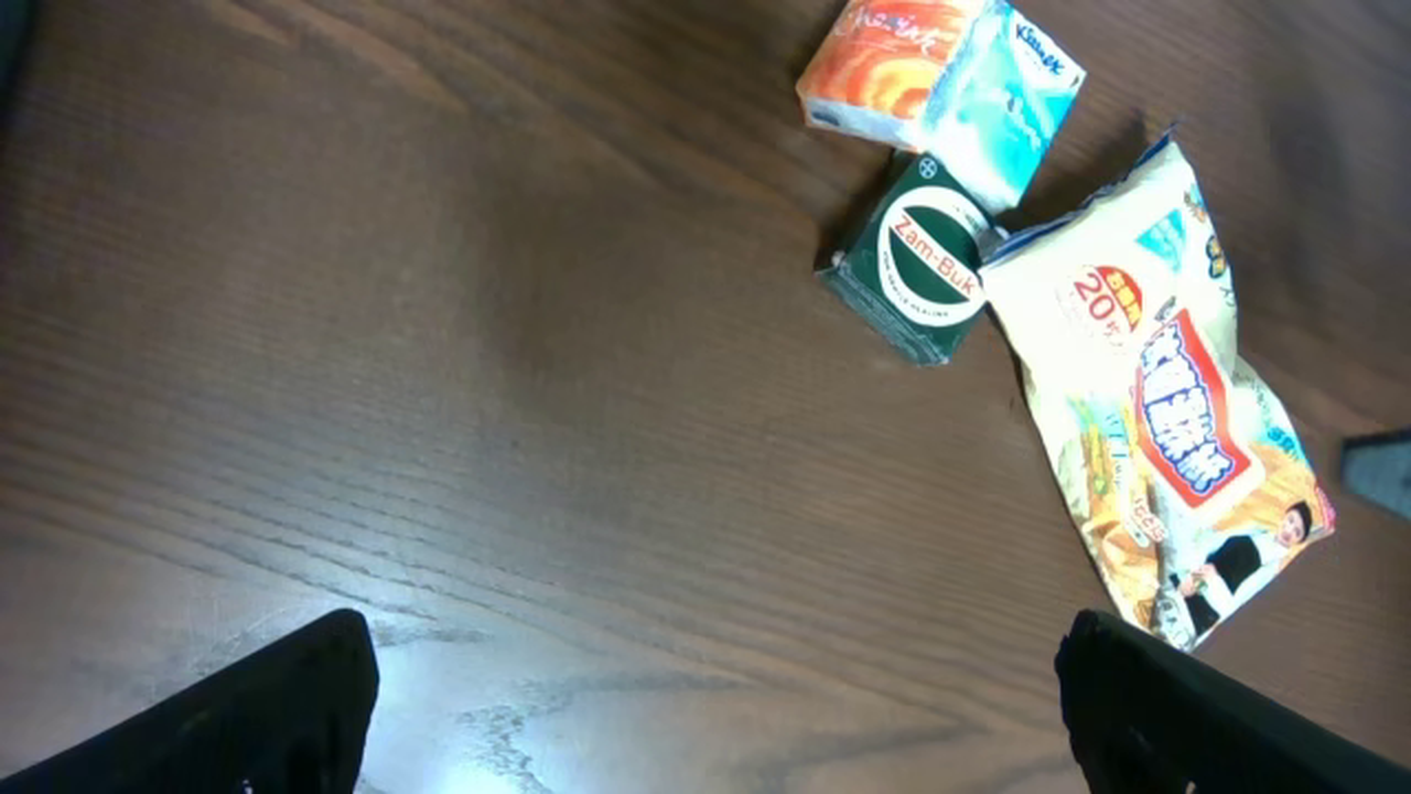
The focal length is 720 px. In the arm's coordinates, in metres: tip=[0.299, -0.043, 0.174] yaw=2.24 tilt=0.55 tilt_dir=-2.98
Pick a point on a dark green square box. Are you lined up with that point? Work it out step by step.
Dark green square box: pixel (905, 267)
Where the gripper would land: (565, 495)
Offset right in the picture ~ 0.128 m
Offset up in the picture ~ 0.090 m
Picture right, in the arm's axes = (cos(yaw), sin(yaw)) = (cos(2.24), sin(2.24)) = (-0.620, 0.784)
Picture up, in the arm's axes = (-sin(yaw), cos(yaw)) = (-0.784, -0.620)
Move = offset right * picture right + offset up * picture up = 0.128 * (-0.620, 0.784) + 0.090 * (-0.784, -0.620) = (-0.150, 0.045) m
New position = tip + move = (0.299, -0.043) + (-0.150, 0.045) = (0.149, 0.002) m
Distance to move = sqrt((-0.150)**2 + 0.045**2) = 0.157 m
Lined up (within 0.02 m)? 0.157 >= 0.02, so no
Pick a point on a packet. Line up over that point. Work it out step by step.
Packet: pixel (1198, 503)
Where the gripper would land: (565, 495)
Offset right in the picture ~ 0.278 m
Offset up in the picture ~ -0.006 m
Picture right, in the arm's axes = (cos(yaw), sin(yaw)) = (cos(2.24), sin(2.24)) = (-0.620, 0.784)
Picture up, in the arm's axes = (-sin(yaw), cos(yaw)) = (-0.784, -0.620)
Move = offset right * picture right + offset up * picture up = 0.278 * (-0.620, 0.784) + (-0.006) * (-0.784, -0.620) = (-0.168, 0.222) m
New position = tip + move = (0.299, -0.043) + (-0.168, 0.222) = (0.131, 0.179) m
Distance to move = sqrt((-0.168)**2 + 0.222**2) = 0.278 m
Lined up before the move (within 0.02 m)? 0.278 >= 0.02, so no
